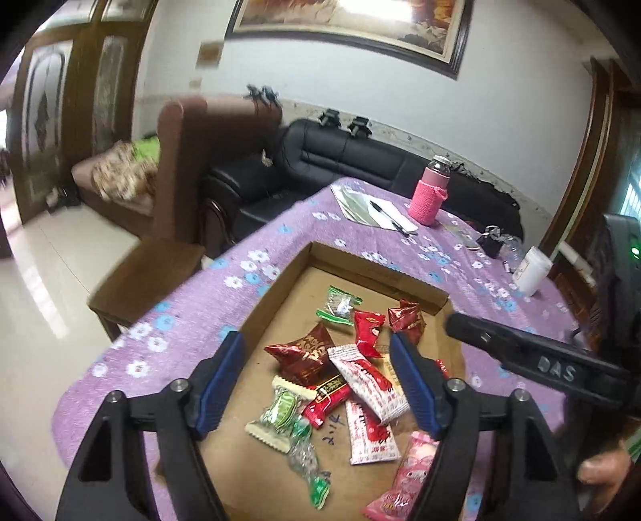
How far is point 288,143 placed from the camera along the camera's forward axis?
148.0 cm

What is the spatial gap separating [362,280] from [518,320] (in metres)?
0.342

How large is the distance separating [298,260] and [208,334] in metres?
0.136

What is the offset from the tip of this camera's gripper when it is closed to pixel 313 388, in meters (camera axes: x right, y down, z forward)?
(-0.004, 0.059, 0.048)

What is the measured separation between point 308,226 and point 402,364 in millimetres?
338

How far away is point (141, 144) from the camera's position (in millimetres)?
1519

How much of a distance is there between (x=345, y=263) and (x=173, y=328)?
21.7cm

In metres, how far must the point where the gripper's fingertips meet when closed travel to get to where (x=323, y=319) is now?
0.126

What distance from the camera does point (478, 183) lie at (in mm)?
1356

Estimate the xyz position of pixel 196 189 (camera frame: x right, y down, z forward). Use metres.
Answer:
(-0.679, -0.445, 1.197)

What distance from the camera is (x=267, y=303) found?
0.223 metres

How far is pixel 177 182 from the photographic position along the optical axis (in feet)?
3.449

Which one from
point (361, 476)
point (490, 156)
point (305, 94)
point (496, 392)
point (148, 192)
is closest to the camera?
point (361, 476)

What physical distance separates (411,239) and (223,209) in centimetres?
105.9

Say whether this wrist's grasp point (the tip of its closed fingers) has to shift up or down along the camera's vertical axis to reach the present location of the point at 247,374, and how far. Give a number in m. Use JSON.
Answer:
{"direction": "down", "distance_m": 0.053}

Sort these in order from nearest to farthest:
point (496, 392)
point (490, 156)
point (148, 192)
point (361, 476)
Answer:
point (361, 476)
point (496, 392)
point (148, 192)
point (490, 156)

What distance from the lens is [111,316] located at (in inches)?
17.67

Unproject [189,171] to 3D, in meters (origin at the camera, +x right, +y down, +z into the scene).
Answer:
(-0.672, -0.508, 1.084)

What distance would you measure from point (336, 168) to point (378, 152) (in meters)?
0.291

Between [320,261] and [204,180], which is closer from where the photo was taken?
[320,261]

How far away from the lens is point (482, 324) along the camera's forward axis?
0.125 meters

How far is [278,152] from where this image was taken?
1.514m

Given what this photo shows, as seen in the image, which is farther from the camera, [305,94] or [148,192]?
[305,94]

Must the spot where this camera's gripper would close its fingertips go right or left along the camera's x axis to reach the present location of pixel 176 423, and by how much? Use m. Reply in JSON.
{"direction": "left", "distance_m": 0.041}

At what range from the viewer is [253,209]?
1.219m

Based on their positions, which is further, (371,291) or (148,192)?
(148,192)

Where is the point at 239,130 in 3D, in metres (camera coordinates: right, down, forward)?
(-0.473, -0.835, 1.258)
